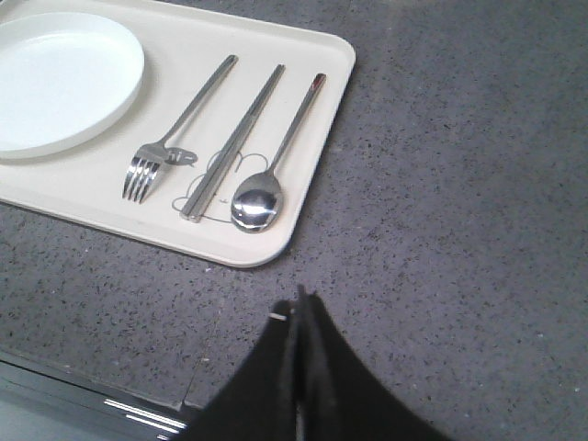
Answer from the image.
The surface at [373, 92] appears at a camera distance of 0.418 metres.
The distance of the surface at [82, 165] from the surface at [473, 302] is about 0.312 metres.
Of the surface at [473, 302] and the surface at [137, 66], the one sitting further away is the surface at [137, 66].
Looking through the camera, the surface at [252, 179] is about 0.345 metres away.
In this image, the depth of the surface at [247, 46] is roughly 0.455 metres.
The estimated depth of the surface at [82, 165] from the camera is 0.367 metres.
